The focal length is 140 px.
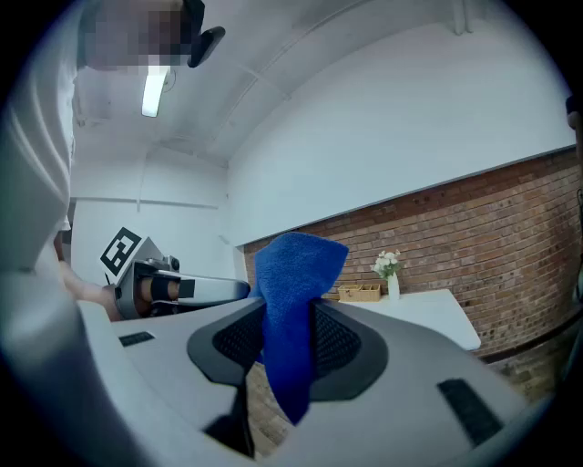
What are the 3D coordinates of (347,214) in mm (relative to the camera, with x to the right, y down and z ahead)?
(475, -152, 1117)

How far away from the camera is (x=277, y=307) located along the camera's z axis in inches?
3.79

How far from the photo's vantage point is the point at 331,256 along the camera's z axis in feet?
0.362

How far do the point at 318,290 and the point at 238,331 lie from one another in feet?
0.212

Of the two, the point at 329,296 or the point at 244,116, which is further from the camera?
the point at 244,116

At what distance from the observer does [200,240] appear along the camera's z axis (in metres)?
1.917

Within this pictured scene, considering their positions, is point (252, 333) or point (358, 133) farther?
point (358, 133)

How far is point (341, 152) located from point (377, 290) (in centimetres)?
107.1

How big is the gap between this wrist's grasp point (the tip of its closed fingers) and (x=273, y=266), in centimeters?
2.7

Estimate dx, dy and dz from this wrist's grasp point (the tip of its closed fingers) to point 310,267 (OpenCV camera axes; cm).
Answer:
(2.2, -2.5, 0.1)

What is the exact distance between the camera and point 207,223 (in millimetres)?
2052

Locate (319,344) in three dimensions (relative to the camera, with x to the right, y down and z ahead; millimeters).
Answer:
(21, 83, 86)

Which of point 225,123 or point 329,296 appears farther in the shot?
point 225,123

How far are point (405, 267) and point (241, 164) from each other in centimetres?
247.3

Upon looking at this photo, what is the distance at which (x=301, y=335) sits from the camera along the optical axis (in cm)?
9.5

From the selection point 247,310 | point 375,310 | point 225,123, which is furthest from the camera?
point 225,123

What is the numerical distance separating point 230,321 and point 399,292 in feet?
3.884

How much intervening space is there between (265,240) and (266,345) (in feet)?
5.926

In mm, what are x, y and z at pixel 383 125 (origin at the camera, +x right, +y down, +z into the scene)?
(670, -778, 739)

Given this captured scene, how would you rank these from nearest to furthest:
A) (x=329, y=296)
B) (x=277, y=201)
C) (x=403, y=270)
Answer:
(x=403, y=270), (x=329, y=296), (x=277, y=201)

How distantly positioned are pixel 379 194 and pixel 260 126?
196.2cm

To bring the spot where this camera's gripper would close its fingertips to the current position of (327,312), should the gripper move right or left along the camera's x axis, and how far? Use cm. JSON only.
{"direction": "right", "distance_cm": 3.1}

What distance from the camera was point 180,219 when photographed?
176.2 cm

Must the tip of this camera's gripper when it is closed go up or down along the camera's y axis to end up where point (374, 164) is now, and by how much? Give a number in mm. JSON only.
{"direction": "up", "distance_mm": 527}

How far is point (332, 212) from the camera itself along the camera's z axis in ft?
3.461

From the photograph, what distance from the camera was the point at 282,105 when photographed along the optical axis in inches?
56.38

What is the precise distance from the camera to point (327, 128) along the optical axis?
41.26 inches
